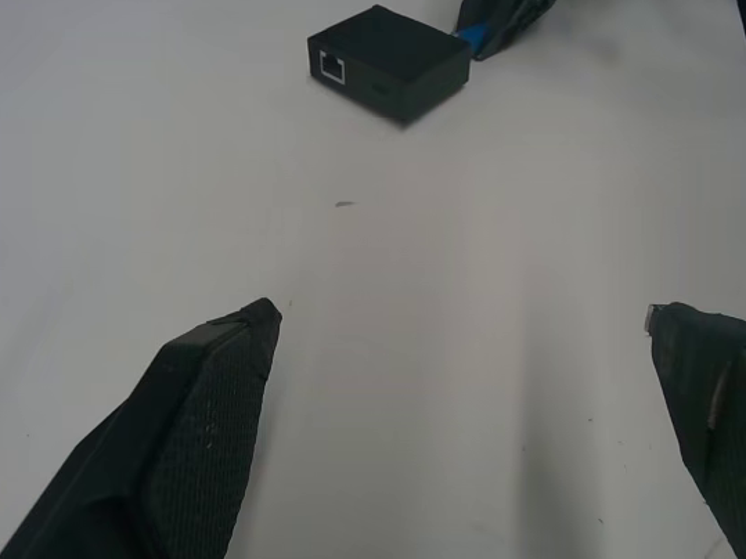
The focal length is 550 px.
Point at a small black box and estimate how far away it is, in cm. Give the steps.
Location: (384, 58)
Edge pixels: (317, 33), (455, 90)
Span in pixels = √((455 − 317)² + (90 − 33)²) = 149 px
Real span ≈ 6.3 cm
Depth = focal length × real span ÷ span in pixels = 550 × 6.3 ÷ 149 = 23.3 cm
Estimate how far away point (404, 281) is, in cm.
17.6
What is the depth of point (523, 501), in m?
0.138
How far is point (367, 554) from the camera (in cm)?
12.7
